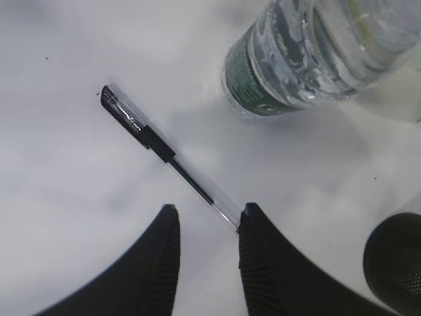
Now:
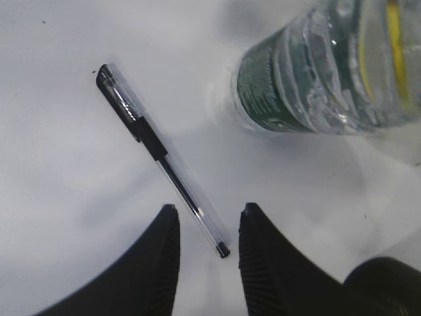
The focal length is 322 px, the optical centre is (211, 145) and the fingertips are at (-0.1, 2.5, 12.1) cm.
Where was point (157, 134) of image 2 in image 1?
[163, 139]
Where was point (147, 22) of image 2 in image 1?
[137, 40]
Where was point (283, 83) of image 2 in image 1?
[260, 71]
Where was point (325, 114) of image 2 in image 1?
[302, 91]
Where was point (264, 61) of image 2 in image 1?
[242, 55]
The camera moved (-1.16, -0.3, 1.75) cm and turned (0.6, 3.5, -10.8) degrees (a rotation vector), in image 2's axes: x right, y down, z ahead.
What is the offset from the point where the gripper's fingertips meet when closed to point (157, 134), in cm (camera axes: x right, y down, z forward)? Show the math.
Same point in image 1: (163, 139)
Lens distortion: small
With the camera's turn undone = (163, 139) rotated by (-0.6, -3.5, 10.8) degrees = (145, 131)
Disparity in x = 145 - 157 = -12 px
Pixels from centre = 145 - 211 = -66 px
Depth = (focal length × move right - pixels from centre × move ahead) / disparity = (322 × (-1.16) - (-66) × 1.75) / (-12) = (-373.52 - (-115.5)) / (-12) = -258.02 / (-12) = 21.5 cm
Right of the camera = (x - centre x) × depth / focal length = (157 - 211) × 21.5 / 322 = -3.6 cm
Down from the camera = (y - centre y) × depth / focal length = (134 - 145) × 21.5 / 322 = -0.7 cm
Offset = (right, down, depth) - fingertips = (-3.6, -0.7, 21.5) - (-0.1, 2.5, 12.1) = (-3.5, -3.2, 9.4) cm
Between the fingers? no
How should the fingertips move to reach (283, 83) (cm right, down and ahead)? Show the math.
Same point in image 1: (260, 71)
Lens distortion: small
With the camera's turn undone = (260, 71) rotated by (-0.6, -3.5, 10.8) degrees = (253, 84)
Disparity in x = 253 - 283 = -30 px
Pixels from centre = 253 - 211 = 42 px
Depth = (focal length × move right - pixels from centre × move ahead) / disparity = (322 × (-1.16) - 42 × 1.75) / (-30) = (-373.52 - 73.5) / (-30) = -447.02 / (-30) = 14.9 cm
Right of the camera = (x - centre x) × depth / focal length = (283 - 211) × 14.9 / 322 = 3.3 cm
Down from the camera = (y - centre y) × depth / focal length = (83 - 145) × 14.9 / 322 = -2.9 cm
Offset = (right, down, depth) - fingertips = (3.3, -2.9, 14.9) - (-0.1, 2.5, 12.1) = (3.4, -5.4, 2.8) cm
Between the fingers? no
